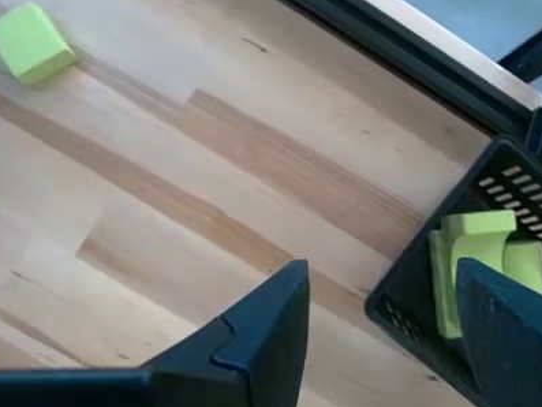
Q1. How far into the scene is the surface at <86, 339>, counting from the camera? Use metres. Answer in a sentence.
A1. The surface at <86, 339> sits about 0.256m away.

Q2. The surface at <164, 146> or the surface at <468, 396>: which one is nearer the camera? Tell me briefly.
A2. Closer: the surface at <468, 396>

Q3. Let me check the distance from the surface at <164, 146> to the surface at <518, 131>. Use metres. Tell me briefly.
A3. About 0.205m, straight-line.

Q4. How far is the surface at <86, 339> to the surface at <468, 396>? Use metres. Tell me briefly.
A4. Estimated: 0.200m.

